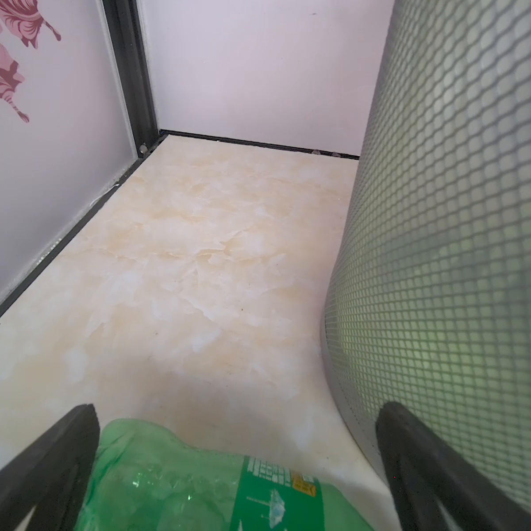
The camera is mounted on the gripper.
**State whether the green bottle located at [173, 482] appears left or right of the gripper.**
left

